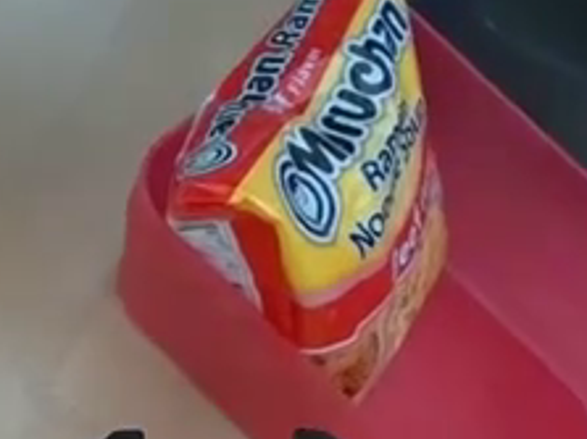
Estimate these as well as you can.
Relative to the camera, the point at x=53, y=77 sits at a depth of 31 centimeters.
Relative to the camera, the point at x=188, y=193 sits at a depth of 20 centimeters.
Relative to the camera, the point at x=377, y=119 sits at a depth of 24 centimeters.
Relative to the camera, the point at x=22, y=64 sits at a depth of 30 centimeters.
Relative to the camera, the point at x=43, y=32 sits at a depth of 31 centimeters.
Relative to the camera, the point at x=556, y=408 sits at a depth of 33 centimeters.
